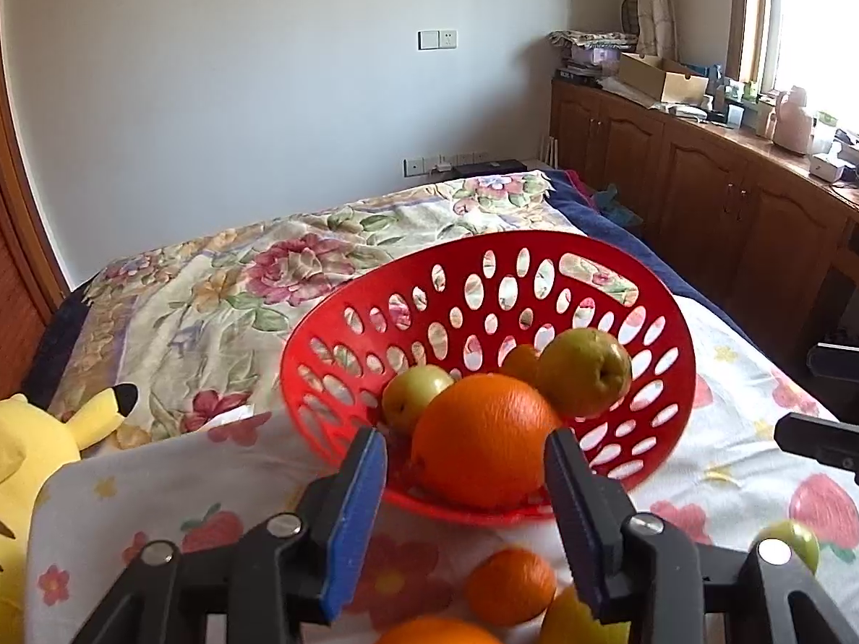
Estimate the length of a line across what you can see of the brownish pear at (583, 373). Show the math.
Real size: about 5.4 cm
Opposite edges: (555, 338), (611, 406)
Size in the image = sqrt((611 - 555)^2 + (406 - 338)^2) = 88 px
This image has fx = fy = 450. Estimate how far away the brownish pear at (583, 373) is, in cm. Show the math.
Depth = focal length * real size / size in the image = 450 * 5.4 / 88 = 27.6 cm
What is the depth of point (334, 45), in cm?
148.6
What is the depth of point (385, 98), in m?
1.716
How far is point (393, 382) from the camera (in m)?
0.286
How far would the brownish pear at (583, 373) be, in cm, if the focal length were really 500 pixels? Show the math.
Depth = focal length * real size / size in the image = 500 * 5.4 / 88 = 30.7 cm
